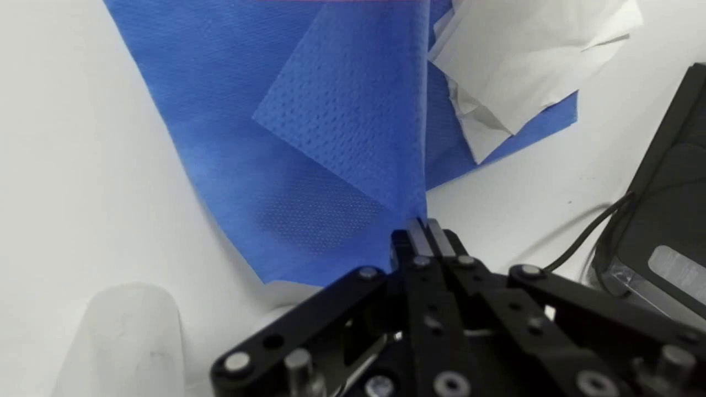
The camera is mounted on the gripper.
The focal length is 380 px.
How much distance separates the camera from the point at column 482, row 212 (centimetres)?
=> 43.6cm.
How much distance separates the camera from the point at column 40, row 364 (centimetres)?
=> 33.1cm.
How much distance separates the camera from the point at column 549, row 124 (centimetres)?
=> 39.0cm.
